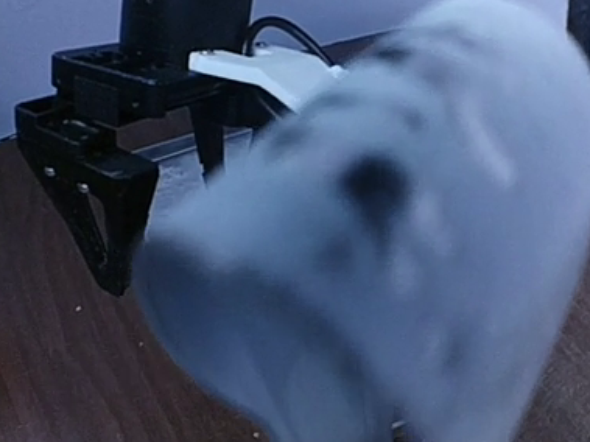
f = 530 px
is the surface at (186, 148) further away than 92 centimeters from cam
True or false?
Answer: False
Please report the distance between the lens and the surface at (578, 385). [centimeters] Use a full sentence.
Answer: From the lens, the surface at (578, 385) is about 30.2 centimeters away.
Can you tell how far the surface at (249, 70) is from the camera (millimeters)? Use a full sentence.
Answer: Seen from the camera, the surface at (249, 70) lies at a depth of 189 millimeters.
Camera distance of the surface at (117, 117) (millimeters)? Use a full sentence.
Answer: From the lens, the surface at (117, 117) is about 185 millimeters away.
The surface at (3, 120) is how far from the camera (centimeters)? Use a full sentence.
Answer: From the lens, the surface at (3, 120) is about 48.5 centimeters away.
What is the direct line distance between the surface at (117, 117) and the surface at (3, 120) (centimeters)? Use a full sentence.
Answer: A string stretched from the surface at (117, 117) to the surface at (3, 120) would measure 38.7 centimeters.
